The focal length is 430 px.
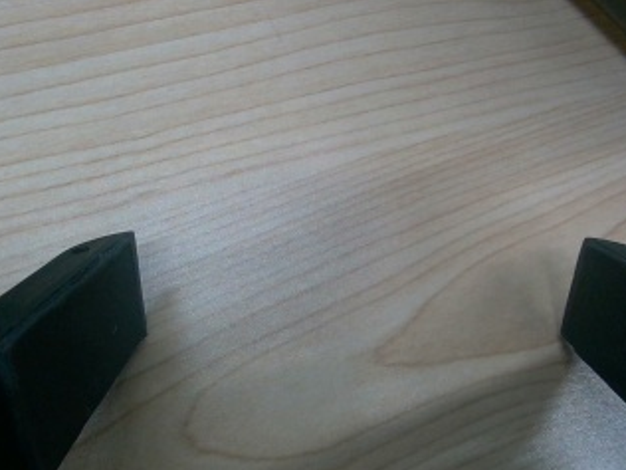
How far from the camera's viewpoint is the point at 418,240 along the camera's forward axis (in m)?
0.109

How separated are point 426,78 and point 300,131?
4.4 centimetres

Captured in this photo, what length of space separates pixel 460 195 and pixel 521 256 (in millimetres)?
22

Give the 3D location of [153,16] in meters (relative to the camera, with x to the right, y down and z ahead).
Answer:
(-0.052, -0.072, 0.141)

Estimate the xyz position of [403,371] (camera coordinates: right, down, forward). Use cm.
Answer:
(2.0, 3.0, 9.5)

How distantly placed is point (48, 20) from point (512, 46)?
0.494ft

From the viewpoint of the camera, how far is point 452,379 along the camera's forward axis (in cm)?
9.5

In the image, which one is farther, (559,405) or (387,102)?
(387,102)

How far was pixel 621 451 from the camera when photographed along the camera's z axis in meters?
0.089

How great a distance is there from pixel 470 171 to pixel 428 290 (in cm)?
3.8

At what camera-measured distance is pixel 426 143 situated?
0.400 feet

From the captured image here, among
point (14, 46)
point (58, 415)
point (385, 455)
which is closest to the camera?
point (58, 415)

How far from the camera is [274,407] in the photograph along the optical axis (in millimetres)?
91

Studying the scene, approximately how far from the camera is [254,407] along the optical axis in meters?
0.091

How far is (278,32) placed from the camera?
0.139 meters

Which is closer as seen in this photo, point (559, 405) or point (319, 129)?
point (559, 405)

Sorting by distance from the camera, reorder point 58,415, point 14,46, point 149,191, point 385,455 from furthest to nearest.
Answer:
point 14,46, point 149,191, point 385,455, point 58,415

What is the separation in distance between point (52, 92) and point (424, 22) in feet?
0.389

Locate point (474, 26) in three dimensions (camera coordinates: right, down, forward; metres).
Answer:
(0.053, -0.069, 0.141)

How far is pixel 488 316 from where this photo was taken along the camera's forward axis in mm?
101

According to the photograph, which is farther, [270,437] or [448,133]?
[448,133]

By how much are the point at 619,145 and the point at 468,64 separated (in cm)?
5.0

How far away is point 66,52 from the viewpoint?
0.133 m
